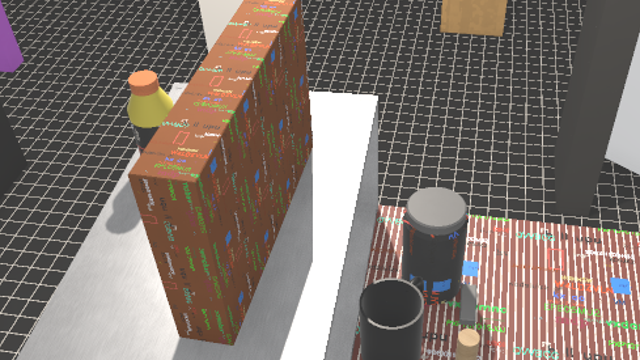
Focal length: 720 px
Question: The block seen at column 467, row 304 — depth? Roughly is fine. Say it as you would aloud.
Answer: ninety-one centimetres

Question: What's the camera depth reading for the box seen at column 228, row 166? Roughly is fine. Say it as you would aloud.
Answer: fifty-nine centimetres

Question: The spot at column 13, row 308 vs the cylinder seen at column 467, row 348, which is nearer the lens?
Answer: the cylinder seen at column 467, row 348

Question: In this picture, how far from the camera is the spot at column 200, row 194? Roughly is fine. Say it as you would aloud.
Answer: fifty-four centimetres

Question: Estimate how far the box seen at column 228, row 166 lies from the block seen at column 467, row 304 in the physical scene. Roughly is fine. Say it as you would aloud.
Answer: forty-five centimetres

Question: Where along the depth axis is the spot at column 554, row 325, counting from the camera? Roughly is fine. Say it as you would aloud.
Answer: eighty-nine centimetres

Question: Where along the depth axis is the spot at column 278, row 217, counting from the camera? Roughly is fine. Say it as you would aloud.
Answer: seventy-five centimetres

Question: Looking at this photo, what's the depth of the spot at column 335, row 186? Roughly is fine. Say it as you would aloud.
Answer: eighty-one centimetres

